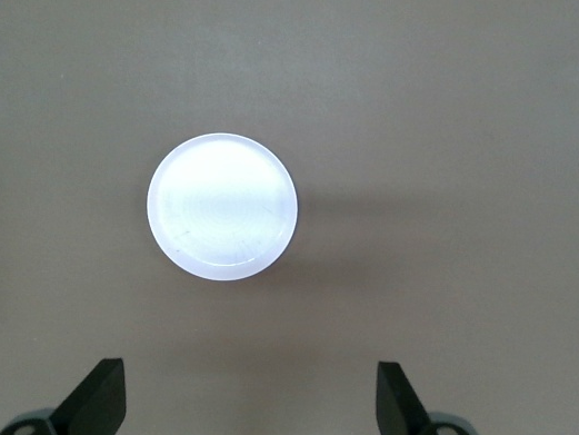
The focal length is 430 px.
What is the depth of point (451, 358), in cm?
58.6
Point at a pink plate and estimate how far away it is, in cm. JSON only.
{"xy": [223, 204], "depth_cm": 54.0}
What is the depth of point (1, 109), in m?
0.52
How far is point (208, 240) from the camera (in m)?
0.55
